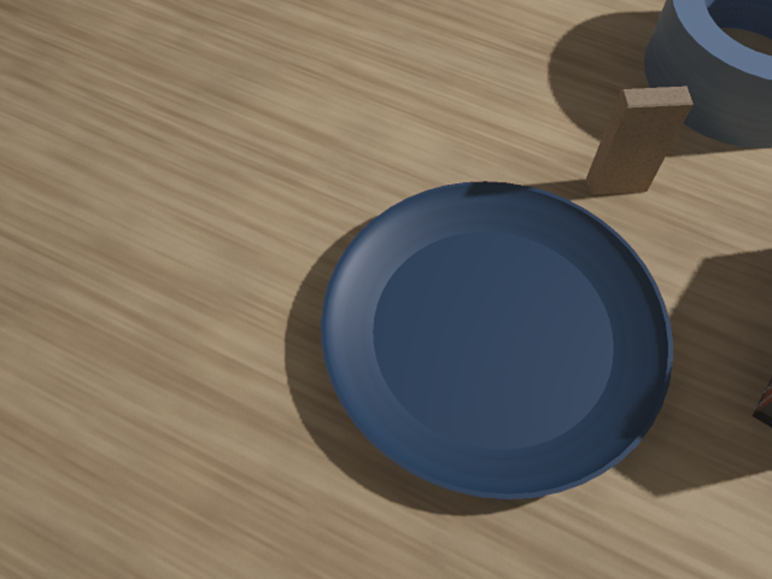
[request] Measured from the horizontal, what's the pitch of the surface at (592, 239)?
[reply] 27 degrees.
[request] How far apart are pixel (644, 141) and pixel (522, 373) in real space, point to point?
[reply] 12 cm.
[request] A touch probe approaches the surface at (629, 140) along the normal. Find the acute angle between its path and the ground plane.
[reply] 0 degrees.
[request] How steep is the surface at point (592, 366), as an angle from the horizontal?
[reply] 0 degrees.
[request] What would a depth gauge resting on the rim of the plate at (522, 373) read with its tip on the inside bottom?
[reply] 1 cm.
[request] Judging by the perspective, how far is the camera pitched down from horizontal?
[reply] 61 degrees.
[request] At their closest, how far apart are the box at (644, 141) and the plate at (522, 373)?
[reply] 2 cm.
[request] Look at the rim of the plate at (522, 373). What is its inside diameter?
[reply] 15 cm.
